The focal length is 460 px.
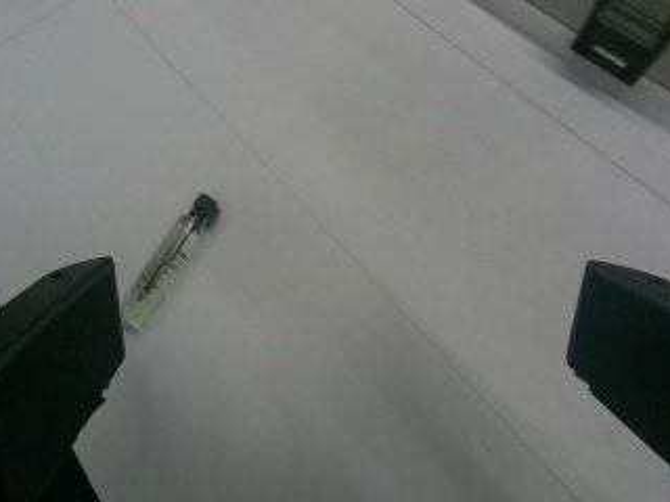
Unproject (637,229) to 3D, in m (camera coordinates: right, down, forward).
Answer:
(0.101, -0.007, 0.159)

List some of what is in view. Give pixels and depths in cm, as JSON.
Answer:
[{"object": "vial", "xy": [168, 260], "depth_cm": 15.5}]

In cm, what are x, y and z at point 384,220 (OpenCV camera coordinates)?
(1.7, -1.1, 16.4)

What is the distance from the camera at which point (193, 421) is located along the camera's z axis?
14.2cm

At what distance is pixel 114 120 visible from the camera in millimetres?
184

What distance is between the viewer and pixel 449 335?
0.149 meters

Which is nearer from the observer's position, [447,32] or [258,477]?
[258,477]

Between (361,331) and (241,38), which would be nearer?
(361,331)

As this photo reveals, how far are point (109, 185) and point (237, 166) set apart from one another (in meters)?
0.052

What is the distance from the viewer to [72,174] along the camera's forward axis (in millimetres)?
176

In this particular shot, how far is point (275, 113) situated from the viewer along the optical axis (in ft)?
0.597

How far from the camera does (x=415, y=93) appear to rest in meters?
0.183

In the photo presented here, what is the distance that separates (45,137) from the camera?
183 mm

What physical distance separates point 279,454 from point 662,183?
0.516ft

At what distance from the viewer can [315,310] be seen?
0.503ft

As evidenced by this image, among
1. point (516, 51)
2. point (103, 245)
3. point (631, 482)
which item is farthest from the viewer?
point (516, 51)

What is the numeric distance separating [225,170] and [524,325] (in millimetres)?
119

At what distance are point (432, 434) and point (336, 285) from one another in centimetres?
5.5
